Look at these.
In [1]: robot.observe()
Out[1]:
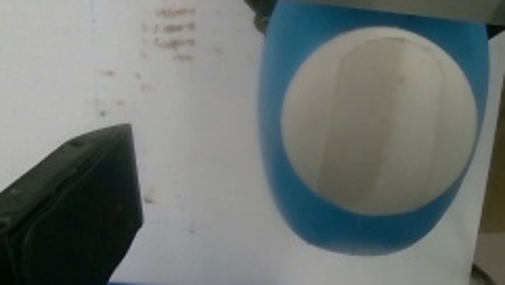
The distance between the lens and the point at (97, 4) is 337 mm.
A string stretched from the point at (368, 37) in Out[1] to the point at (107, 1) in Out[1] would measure 310 mm.
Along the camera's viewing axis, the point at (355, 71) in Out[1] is 63 mm out.
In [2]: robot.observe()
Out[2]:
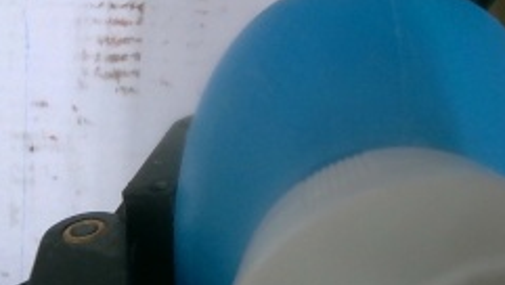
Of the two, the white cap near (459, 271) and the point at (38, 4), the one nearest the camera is the white cap near (459, 271).
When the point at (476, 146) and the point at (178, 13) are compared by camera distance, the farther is the point at (178, 13).
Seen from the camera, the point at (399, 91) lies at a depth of 81 mm.
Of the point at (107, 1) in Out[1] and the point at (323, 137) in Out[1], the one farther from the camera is the point at (107, 1) in Out[1].
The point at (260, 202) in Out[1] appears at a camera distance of 359 mm.
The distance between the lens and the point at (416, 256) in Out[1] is 350 mm.
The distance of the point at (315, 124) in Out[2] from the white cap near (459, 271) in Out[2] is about 37 mm.
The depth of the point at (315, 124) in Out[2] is 81 mm.
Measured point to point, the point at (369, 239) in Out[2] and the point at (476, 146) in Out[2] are 34 mm apart.
